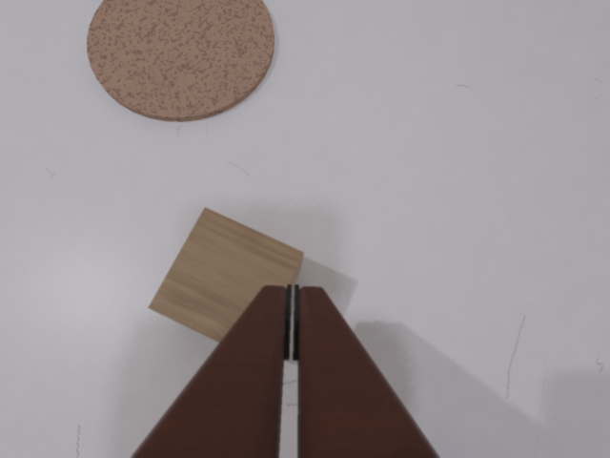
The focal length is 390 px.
- the cube at column 222, row 274 depth: 133 millimeters
- the coaster at column 180, row 54 depth: 198 millimeters
- pixel column 231, row 117 depth: 194 millimeters
